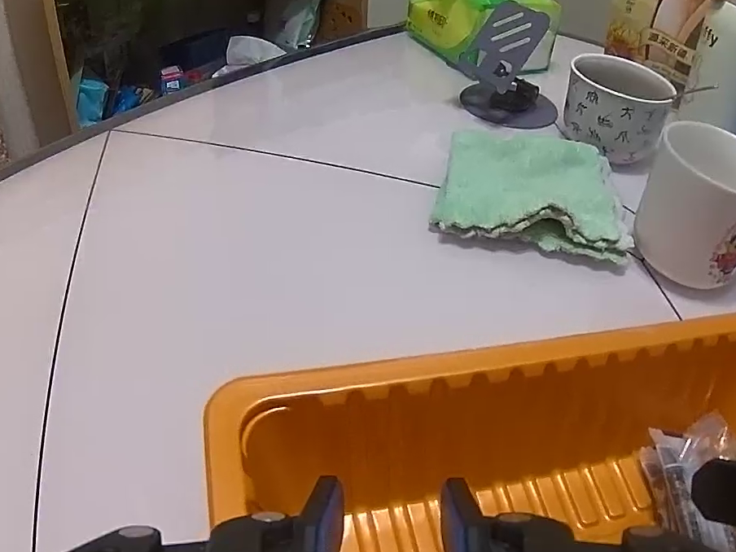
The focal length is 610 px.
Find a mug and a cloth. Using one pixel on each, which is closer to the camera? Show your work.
Mug: at (711, 196), depth ≈ 30.0 cm
Cloth: at (535, 189), depth ≈ 37.1 cm
Compare the depths: 30.0 < 37.1
Answer: mug
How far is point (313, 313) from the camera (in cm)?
32.5
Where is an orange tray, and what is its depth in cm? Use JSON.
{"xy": [544, 428], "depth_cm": 24.4}
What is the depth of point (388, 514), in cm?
24.8
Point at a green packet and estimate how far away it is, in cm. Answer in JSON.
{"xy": [444, 19], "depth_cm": 53.0}
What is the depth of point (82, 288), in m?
0.326
